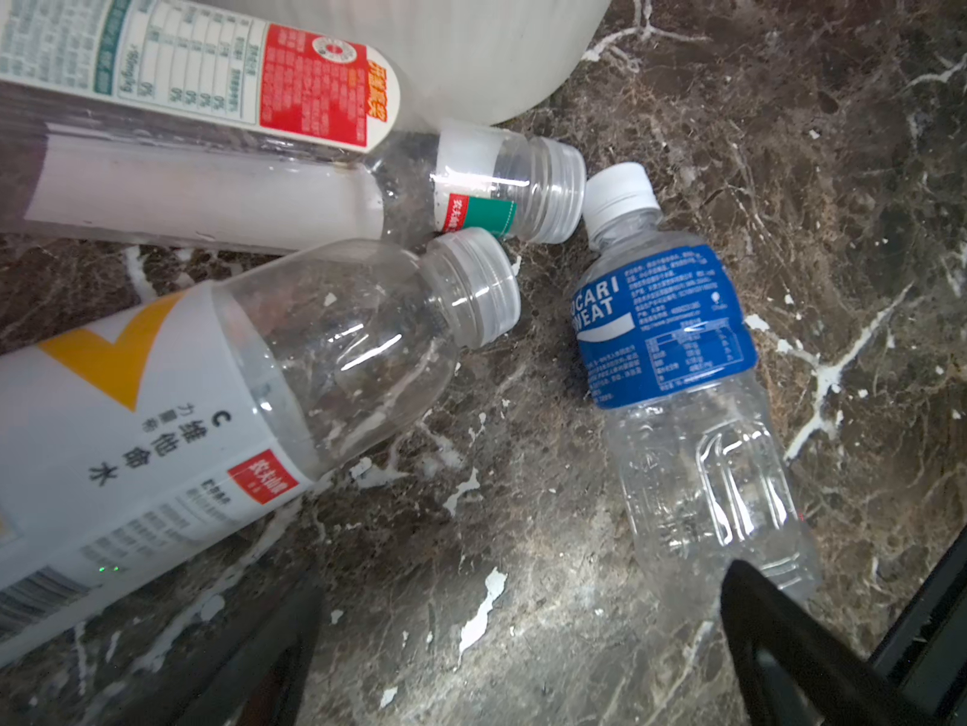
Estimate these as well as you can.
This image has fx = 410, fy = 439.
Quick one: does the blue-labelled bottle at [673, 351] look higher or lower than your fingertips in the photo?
In the photo, the blue-labelled bottle at [673, 351] appears higher than the fingertips.
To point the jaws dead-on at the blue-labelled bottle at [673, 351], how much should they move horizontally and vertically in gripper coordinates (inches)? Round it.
Move 2 in to the right and 1 in up.
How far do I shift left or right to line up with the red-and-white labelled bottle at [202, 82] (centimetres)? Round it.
Should be 8 cm to the left.
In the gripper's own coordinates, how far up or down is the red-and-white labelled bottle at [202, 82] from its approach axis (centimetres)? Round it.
Shift 10 cm up.
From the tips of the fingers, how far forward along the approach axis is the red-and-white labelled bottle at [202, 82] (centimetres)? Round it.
7 cm along the approach axis.
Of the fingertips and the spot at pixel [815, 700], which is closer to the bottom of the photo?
The spot at pixel [815, 700] is nearer the bottom of the photo than the fingertips.
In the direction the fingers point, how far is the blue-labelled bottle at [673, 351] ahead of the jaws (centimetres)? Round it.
Still 6 cm.
